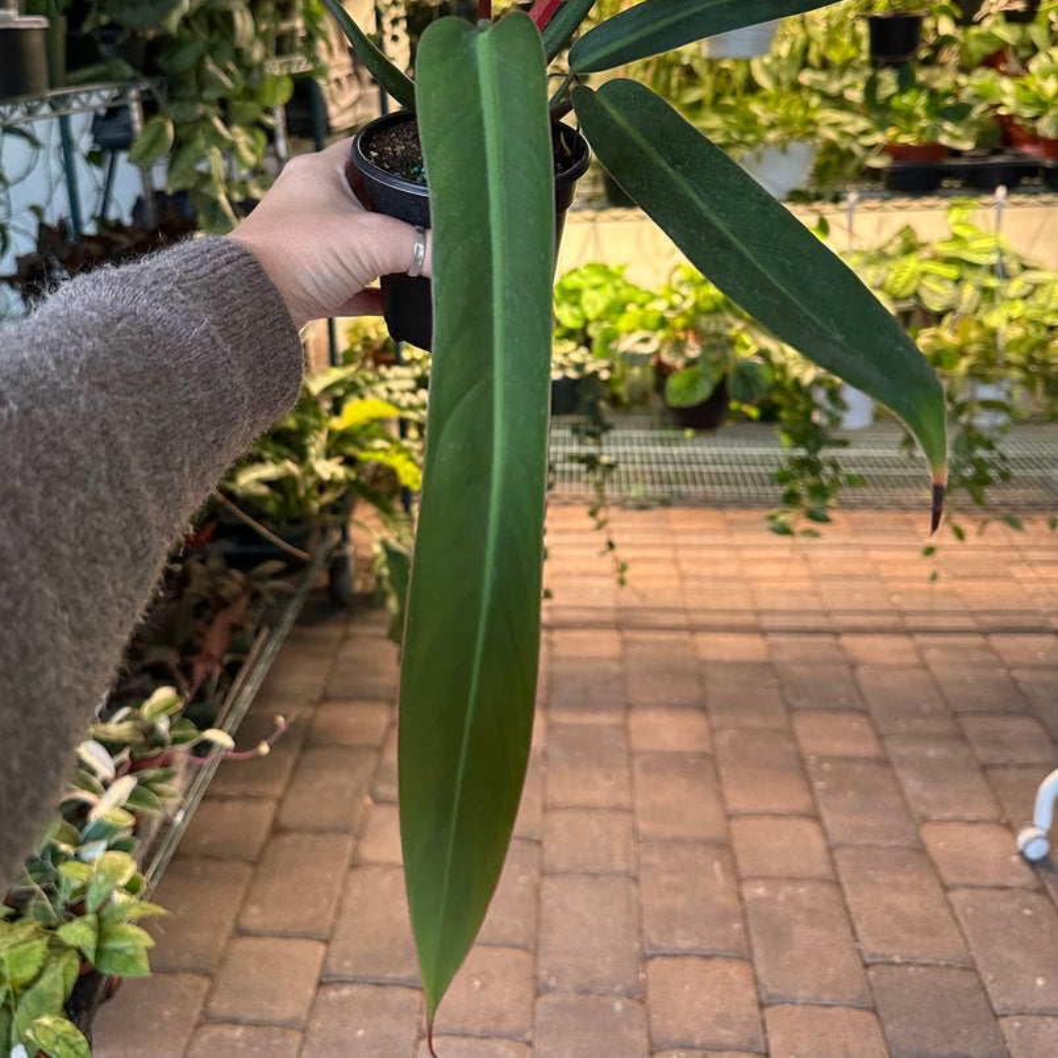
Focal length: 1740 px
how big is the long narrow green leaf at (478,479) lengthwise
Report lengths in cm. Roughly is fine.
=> About 34 centimeters
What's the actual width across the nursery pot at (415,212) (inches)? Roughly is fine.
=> About 4 inches
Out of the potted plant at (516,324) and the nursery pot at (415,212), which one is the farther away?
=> The nursery pot
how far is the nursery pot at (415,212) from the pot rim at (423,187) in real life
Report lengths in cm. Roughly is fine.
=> About 2 centimeters
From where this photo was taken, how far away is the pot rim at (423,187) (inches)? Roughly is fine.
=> About 31 inches
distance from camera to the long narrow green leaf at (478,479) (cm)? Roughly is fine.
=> About 60 centimeters
